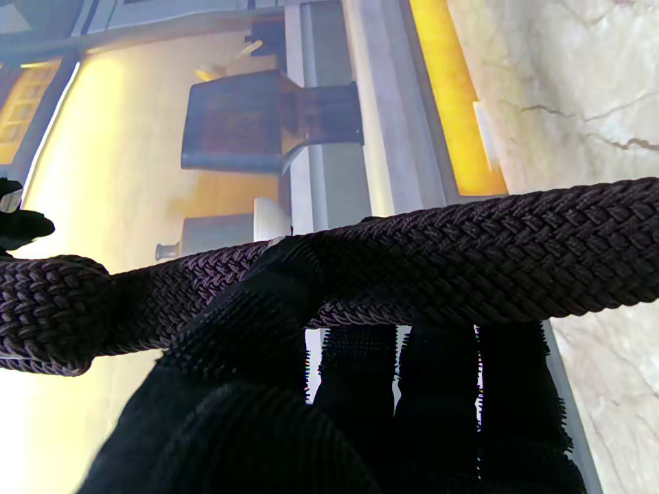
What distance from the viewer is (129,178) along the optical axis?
0.518 meters

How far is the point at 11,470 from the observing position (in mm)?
363

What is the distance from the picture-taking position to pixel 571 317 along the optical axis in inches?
14.36

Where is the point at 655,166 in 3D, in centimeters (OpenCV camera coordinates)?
(20.8, -5.1, 23.2)

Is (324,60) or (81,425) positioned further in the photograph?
(324,60)

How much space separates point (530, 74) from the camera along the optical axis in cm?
38.5

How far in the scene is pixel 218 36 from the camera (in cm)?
64.3

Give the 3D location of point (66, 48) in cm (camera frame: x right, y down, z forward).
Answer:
(-45.4, -34.3, 67.3)

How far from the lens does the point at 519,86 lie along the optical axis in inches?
16.33

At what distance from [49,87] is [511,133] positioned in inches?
27.71

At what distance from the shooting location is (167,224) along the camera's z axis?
1.575ft

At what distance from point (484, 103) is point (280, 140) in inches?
11.46

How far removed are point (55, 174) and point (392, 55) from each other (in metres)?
0.519

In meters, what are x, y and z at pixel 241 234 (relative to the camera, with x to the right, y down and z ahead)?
(-0.108, -0.014, 0.469)

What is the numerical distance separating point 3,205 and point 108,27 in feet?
2.228

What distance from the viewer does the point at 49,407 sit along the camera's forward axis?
387mm

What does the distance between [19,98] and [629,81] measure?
2.611 ft

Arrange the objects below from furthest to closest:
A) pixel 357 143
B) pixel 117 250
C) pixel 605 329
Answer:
pixel 357 143 → pixel 117 250 → pixel 605 329

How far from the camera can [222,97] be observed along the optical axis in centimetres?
57.7

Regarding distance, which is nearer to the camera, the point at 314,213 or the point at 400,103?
the point at 314,213

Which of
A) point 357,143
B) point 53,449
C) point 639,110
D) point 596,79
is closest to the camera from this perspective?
point 639,110

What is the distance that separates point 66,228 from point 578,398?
620mm

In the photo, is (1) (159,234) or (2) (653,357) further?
(1) (159,234)
